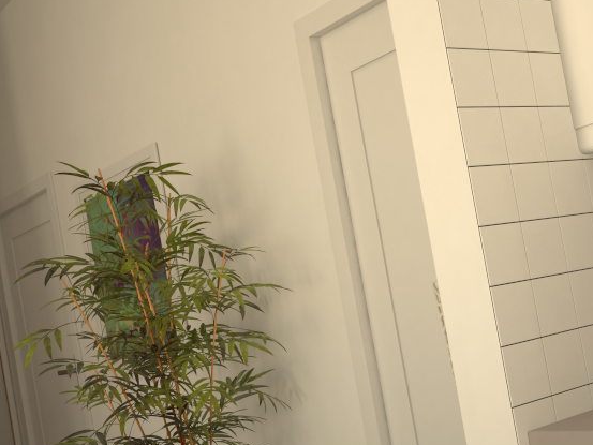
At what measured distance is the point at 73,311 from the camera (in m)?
4.51

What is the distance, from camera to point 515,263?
4.95 feet

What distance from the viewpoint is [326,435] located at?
2.94 meters

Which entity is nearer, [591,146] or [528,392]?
[528,392]

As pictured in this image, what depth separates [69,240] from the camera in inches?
176

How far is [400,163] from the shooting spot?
260 centimetres

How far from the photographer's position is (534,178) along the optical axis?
1.57 meters

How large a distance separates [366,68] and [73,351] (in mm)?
2459

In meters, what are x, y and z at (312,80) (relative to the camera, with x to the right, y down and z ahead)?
(0.05, -0.41, 2.82)

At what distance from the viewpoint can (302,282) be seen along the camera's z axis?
297cm

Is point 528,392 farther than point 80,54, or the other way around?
point 80,54

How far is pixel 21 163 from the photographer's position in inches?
192

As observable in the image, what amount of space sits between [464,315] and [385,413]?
1.28m

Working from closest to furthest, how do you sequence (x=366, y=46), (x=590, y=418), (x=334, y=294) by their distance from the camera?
(x=590, y=418) → (x=366, y=46) → (x=334, y=294)

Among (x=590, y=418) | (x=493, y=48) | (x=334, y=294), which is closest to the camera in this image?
(x=590, y=418)

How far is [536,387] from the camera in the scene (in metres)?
1.49

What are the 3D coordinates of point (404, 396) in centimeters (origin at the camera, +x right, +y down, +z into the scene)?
(31, 49, 266)

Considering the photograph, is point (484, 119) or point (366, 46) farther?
point (366, 46)

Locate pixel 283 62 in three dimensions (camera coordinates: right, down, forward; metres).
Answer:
(-0.04, -0.49, 2.95)

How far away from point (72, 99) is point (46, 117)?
1.04 feet

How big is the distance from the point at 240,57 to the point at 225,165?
14.8 inches

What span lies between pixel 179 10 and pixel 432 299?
1528 millimetres

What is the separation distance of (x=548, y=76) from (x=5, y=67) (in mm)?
3819
